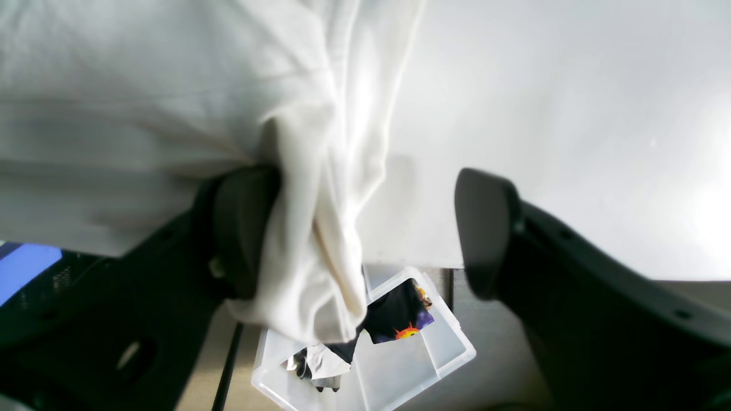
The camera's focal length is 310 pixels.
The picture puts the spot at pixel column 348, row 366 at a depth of 1.013 m.
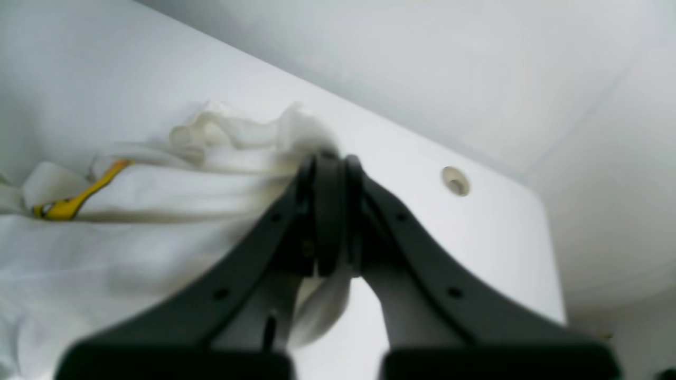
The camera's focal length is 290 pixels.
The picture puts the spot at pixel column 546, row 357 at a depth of 0.038 m.
